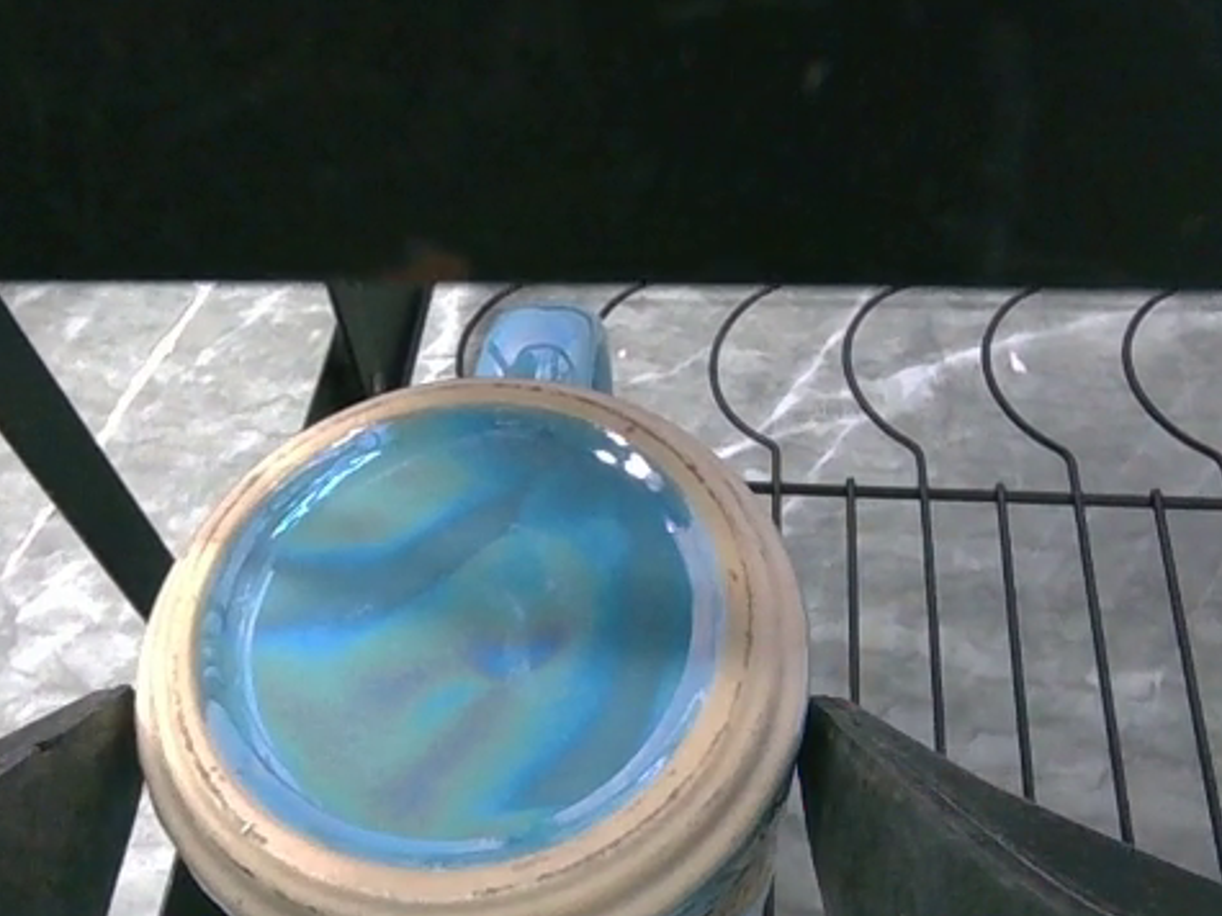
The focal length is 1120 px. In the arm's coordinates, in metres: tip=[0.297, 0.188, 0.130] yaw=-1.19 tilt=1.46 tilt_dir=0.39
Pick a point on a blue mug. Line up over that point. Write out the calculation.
Blue mug: at (466, 636)
Where the gripper would land: (465, 719)
Error right in the picture ≈ 0.005 m
Error up in the picture ≈ 0.001 m
Picture right, in the arm's axes = (cos(yaw), sin(yaw)) = (cos(-1.19), sin(-1.19)) = (0.372, -0.928)
Picture up, in the arm's axes = (-sin(yaw), cos(yaw)) = (0.928, 0.372)
Move = error right * picture right + error up * picture up = 0.005 * (0.372, -0.928) + 0.001 * (0.928, 0.372) = (0.003, -0.004) m
Goal = tip + move = (0.297, 0.188) + (0.003, -0.004) = (0.300, 0.184) m
Length of the move = sqrt(0.003^2 + (-0.004)^2) = 0.005 m
Lined up already (within 0.02 m)? 0.005 < 0.02, so yes
